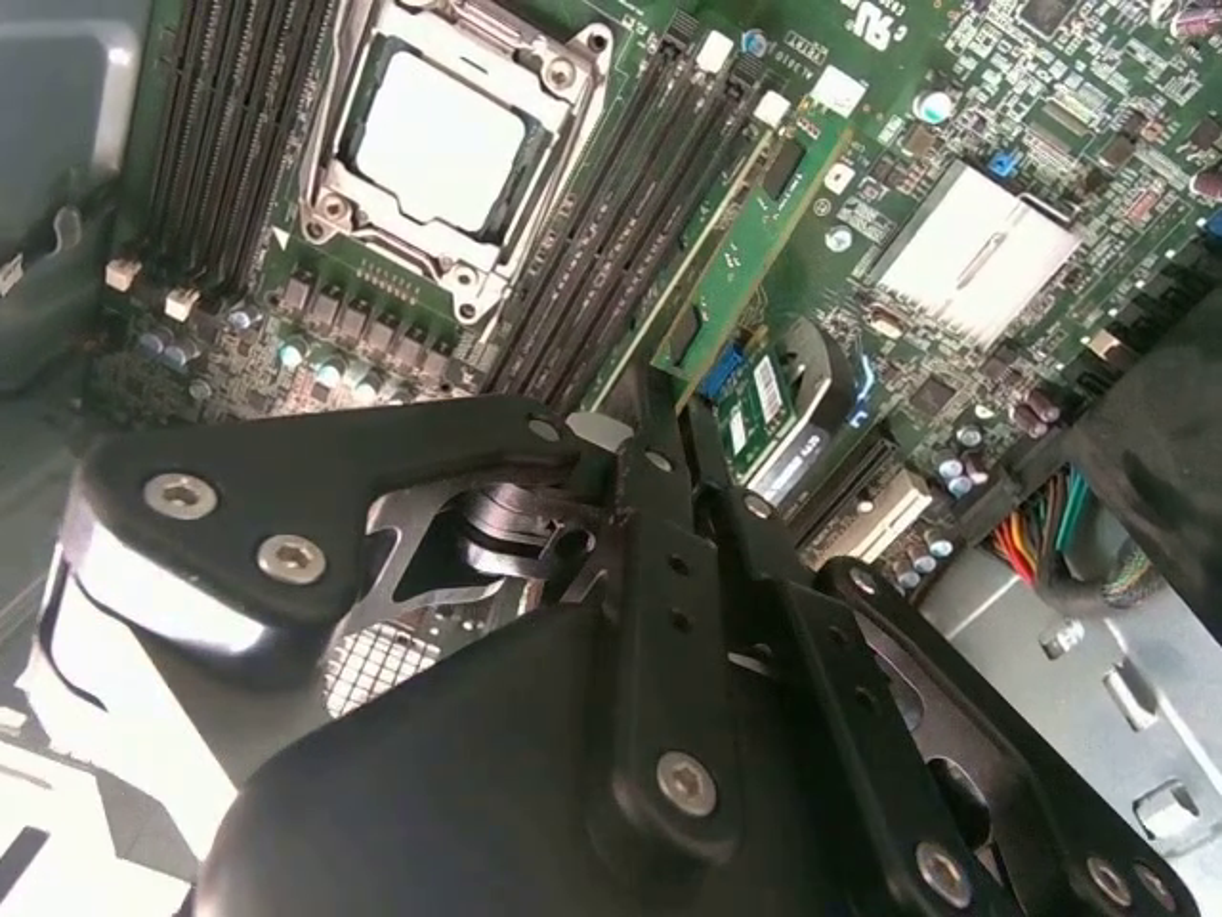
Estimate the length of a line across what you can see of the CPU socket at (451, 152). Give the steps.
Physical size: about 7.7 cm
Edge pixels: (320, 118), (564, 182)
Apparent size = sqrt((564 - 320)^2 + (182 - 118)^2) = 252 px
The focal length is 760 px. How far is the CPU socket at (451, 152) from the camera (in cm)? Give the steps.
Depth = focal length * physical size / apparent size = 760 * 7.7 / 252 = 23.2 cm
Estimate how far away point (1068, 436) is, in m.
0.238
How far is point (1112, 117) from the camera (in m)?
0.214
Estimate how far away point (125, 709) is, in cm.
7.3
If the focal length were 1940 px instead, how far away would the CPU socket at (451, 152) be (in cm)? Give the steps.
Depth = focal length * physical size / apparent size = 1940 * 7.7 / 252 = 59.3 cm
